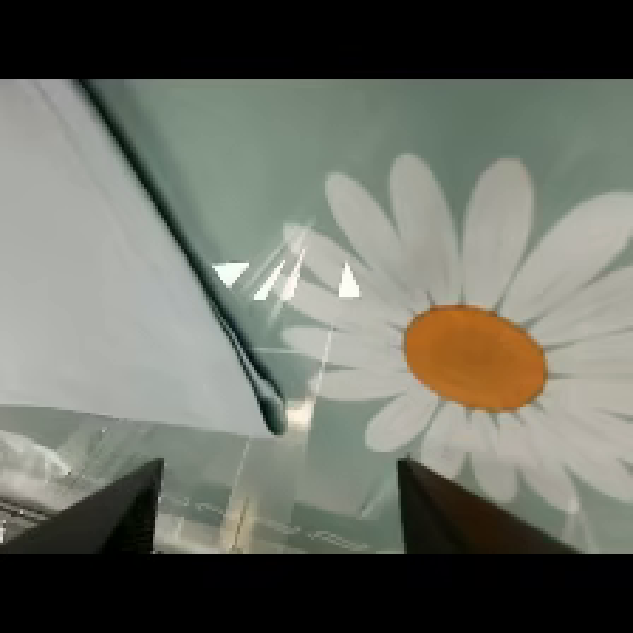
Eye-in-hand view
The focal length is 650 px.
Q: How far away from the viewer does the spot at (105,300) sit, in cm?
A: Its depth is about 24.8 cm.
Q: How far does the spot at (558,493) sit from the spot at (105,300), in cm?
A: Somewhere around 17.1 cm.
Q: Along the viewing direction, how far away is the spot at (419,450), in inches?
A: About 8.8 in from the camera.
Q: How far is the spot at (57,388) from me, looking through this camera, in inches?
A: 12.9 in or so.
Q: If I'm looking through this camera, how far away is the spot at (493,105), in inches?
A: Roughly 5.0 in.
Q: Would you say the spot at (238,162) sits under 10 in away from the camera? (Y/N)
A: Y
